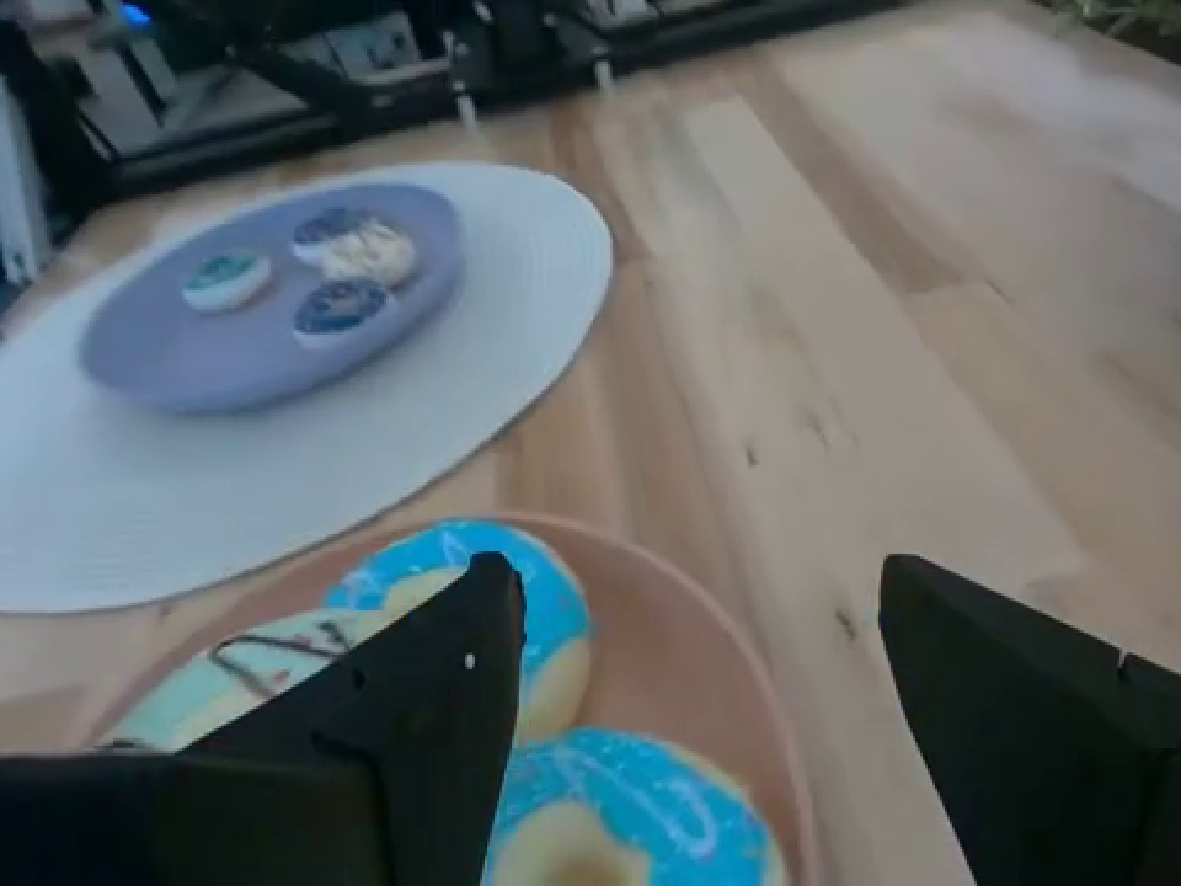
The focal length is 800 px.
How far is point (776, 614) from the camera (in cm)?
23.1
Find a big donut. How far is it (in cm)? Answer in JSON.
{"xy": [419, 564], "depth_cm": 22.4}
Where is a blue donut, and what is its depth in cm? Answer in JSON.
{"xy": [621, 810], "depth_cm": 15.9}
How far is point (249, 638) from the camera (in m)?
0.178
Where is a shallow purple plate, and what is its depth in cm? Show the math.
Location: (190, 360)
Edges: (85, 366), (458, 242)
Apparent size = √((458 − 85)² + (366 − 242)²) = 393 px
Physical size ≈ 18.3 cm
Depth = focal length × physical size ÷ apparent size = 800 × 18.3 ÷ 393 = 37.3 cm
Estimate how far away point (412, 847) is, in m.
0.067
